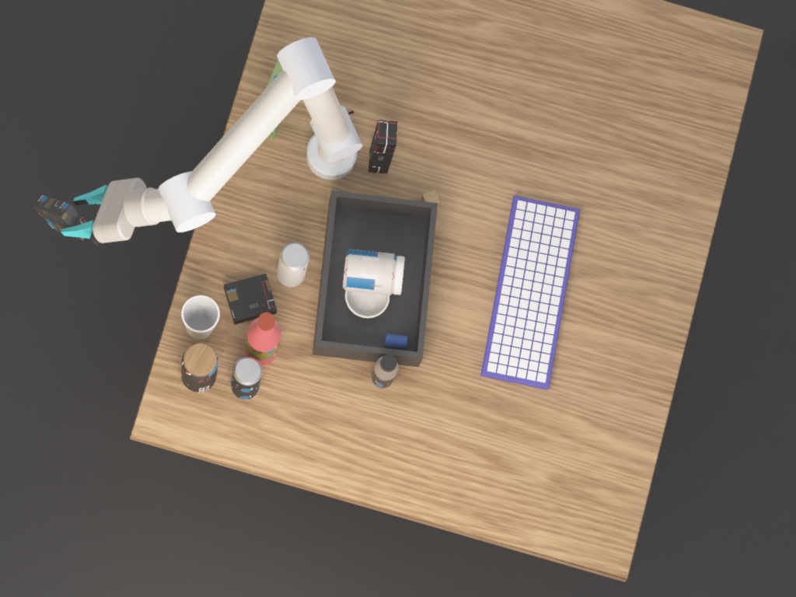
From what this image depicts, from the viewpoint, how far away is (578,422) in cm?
458.4

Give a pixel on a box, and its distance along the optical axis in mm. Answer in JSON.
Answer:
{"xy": [382, 146], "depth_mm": 4505}

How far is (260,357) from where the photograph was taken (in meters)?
4.49

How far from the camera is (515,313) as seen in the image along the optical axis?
181.35 inches

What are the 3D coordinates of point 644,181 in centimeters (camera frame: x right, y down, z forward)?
(47.3, -22.5, 471.4)

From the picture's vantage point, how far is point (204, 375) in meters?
4.39

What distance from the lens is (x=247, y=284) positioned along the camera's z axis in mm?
4559

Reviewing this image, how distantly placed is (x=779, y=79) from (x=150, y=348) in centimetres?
152.2

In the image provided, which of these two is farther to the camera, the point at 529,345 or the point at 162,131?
the point at 162,131

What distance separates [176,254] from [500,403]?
97.1 centimetres

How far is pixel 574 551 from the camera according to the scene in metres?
4.52

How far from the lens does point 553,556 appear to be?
4517mm

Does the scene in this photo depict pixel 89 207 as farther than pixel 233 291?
Yes

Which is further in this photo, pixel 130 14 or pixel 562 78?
pixel 130 14

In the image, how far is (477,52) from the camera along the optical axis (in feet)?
15.57

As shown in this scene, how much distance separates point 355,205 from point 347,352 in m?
0.29

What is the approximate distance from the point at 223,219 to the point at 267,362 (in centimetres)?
29.1

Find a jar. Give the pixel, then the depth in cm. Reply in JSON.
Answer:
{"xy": [199, 367], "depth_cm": 439.6}

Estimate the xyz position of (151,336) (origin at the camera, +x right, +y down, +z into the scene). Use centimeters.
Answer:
(-52.0, 8.1, 517.4)
